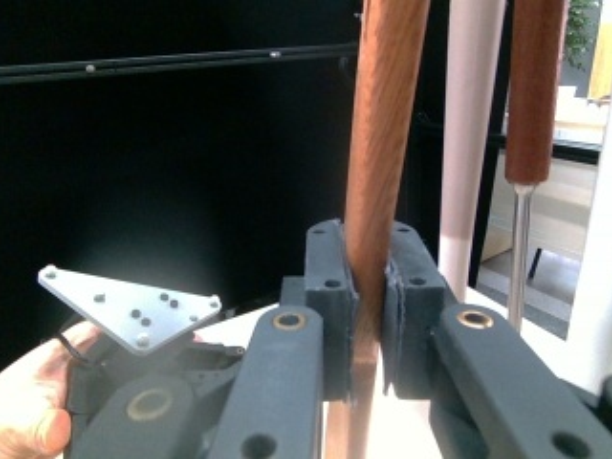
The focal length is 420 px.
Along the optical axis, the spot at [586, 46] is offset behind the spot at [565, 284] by 1.62 metres.
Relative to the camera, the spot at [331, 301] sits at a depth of 0.08 metres.
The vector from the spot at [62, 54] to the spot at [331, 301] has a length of 1.22 metres.
